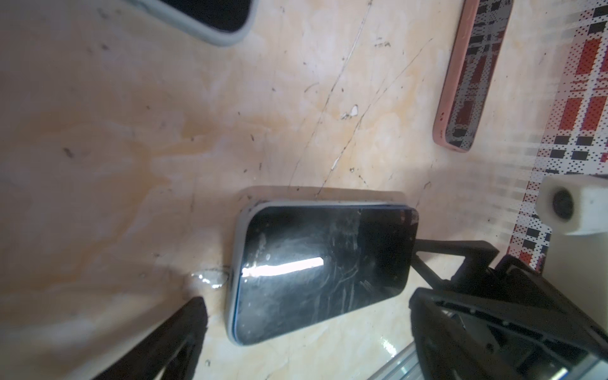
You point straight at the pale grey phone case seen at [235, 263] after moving 34 millimeters to the left and 11 millimeters up.
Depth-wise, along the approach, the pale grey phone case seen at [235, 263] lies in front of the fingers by 16 millimeters.
